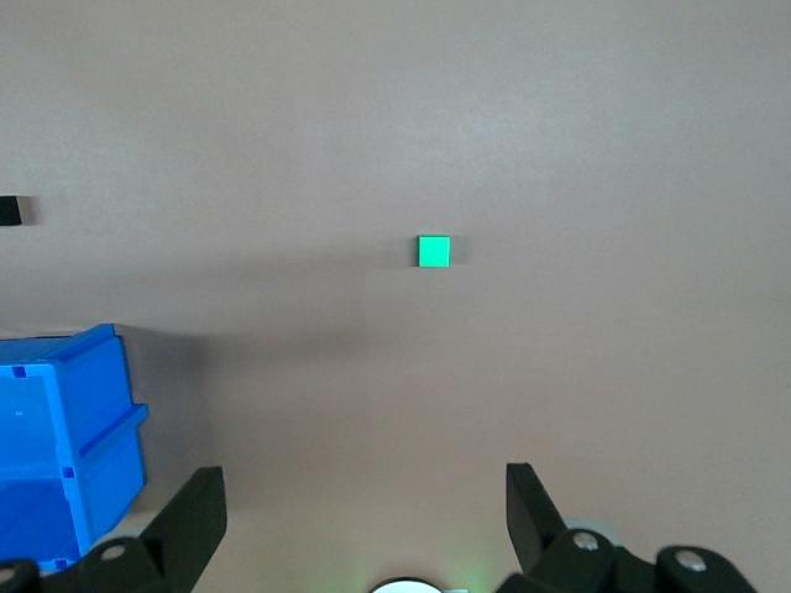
> how much to nudge the hand left or right for the green cube
right: 2.2 in
> How far is the green cube from where the picture was taken?
22.0 in
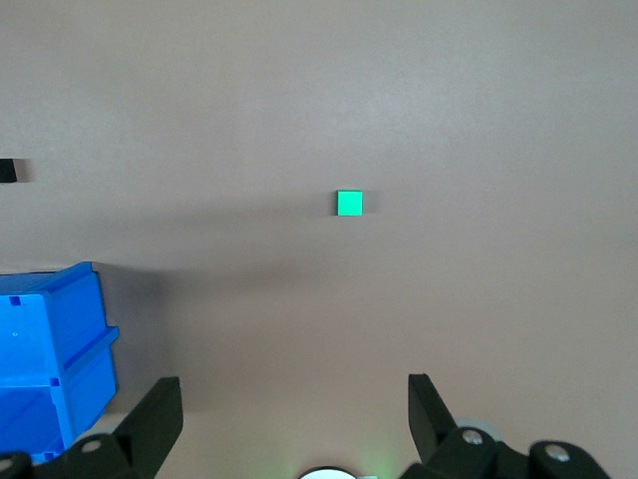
> how much to nudge the hand left or right for the green cube
right: 2.2 in
> How far is the green cube from where the picture was taken?
22.0 in
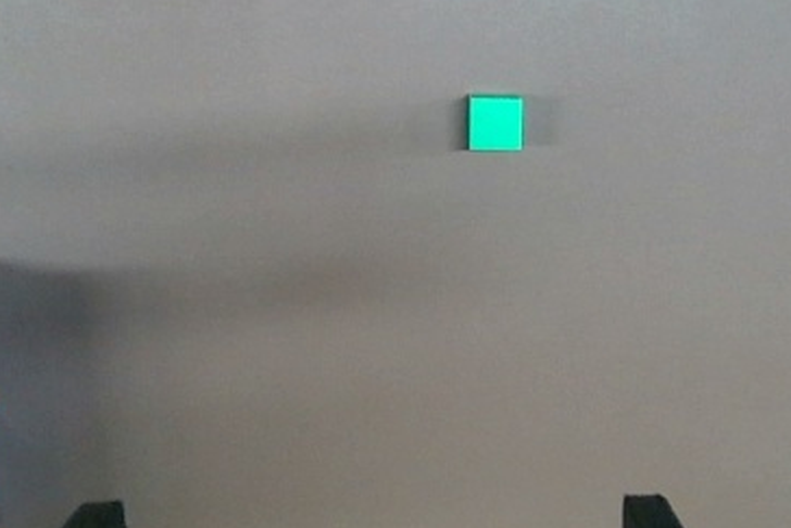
> how much to nudge the hand left or right for the green cube
right: 2.2 in
> How far is the green cube from where the picture was taken?
22.0 in
